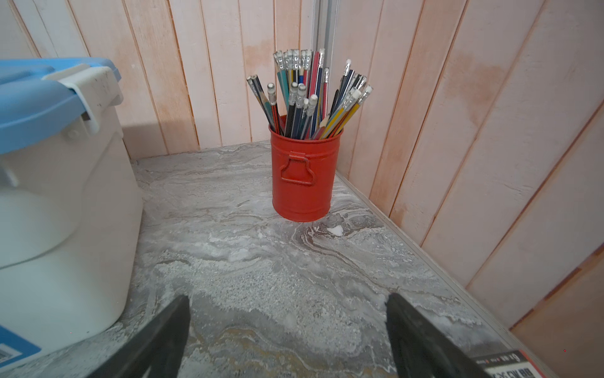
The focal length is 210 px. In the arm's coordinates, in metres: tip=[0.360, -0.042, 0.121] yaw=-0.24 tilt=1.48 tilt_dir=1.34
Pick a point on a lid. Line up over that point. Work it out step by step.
Lid: at (41, 105)
Spot straight below the gripper: below the picture
Gap right in the picture ≈ -0.121 m
Gap up in the picture ≈ 0.058 m
Picture right, in the arm's axes = (cos(yaw), sin(yaw)) = (cos(-0.24), sin(-0.24)) = (0.971, -0.238)
Picture up, in the arm's axes = (-sin(yaw), cos(yaw)) = (0.238, 0.971)
Move = gap right × picture right + gap up × picture up = -0.121 × (0.971, -0.238) + 0.058 × (0.238, 0.971) = (-0.104, 0.085) m
Target = tip + move = (0.360, -0.042) + (-0.104, 0.085) = (0.256, 0.043) m
Length of the move = √((-0.104)² + 0.085²) = 0.134 m
Lined up already (within 0.02 m)? 0.134 ≥ 0.02, so no
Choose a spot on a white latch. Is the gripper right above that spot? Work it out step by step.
White latch: at (93, 82)
Spot straight below the gripper: below the picture
Gap right in the picture ≈ -0.143 m
Gap up in the picture ≈ 0.121 m
Picture right, in the arm's axes = (cos(yaw), sin(yaw)) = (cos(-0.24), sin(-0.24)) = (0.971, -0.238)
Picture up, in the arm's axes = (-sin(yaw), cos(yaw)) = (0.238, 0.971)
Move = gap right × picture right + gap up × picture up = -0.143 × (0.971, -0.238) + 0.121 × (0.238, 0.971) = (-0.110, 0.152) m
Target = tip + move = (0.360, -0.042) + (-0.110, 0.152) = (0.250, 0.110) m
Length of the move = √((-0.110)² + 0.152²) = 0.188 m
Lined up (within 0.02 m)? 0.188 ≥ 0.02, so no
